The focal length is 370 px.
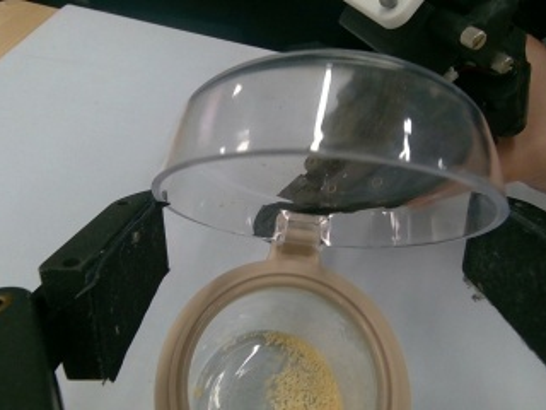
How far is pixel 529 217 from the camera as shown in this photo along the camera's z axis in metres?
0.080

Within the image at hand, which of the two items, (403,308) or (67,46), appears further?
(67,46)

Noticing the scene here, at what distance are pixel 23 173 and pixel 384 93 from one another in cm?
27.8

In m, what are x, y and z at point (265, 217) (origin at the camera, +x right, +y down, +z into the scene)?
(-0.003, 0.004, 0.129)

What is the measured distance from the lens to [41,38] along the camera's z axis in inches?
13.76

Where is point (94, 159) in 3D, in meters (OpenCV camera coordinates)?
(-0.131, -0.033, 0.274)

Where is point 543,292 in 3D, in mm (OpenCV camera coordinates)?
(55, 18, 74)

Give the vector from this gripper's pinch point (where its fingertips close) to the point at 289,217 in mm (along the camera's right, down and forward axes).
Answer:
(-6, 2, 16)

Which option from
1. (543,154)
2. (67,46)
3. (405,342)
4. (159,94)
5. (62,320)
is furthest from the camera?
(67,46)

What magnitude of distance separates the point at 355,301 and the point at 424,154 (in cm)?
7.9

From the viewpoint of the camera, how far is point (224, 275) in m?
0.133

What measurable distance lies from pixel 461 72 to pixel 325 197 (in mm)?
77

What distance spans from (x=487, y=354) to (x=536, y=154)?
12.3cm

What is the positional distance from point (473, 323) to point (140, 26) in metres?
0.387

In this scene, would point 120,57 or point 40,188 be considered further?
point 120,57

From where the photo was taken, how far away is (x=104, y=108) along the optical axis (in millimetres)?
303

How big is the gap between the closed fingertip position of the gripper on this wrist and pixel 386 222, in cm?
2.6

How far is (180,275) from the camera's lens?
228 mm

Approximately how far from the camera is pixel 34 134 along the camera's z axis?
0.930 ft

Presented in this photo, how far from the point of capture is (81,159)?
273mm

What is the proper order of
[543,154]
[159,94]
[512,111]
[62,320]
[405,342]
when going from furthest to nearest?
[159,94] → [405,342] → [543,154] → [512,111] → [62,320]

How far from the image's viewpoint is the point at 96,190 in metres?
0.259

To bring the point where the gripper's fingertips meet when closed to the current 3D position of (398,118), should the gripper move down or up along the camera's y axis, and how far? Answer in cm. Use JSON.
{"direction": "up", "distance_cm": 1.7}

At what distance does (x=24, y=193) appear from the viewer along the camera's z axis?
253mm

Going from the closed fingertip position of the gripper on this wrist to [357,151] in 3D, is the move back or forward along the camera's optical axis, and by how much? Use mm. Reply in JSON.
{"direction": "back", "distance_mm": 50}

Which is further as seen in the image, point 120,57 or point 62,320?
point 120,57
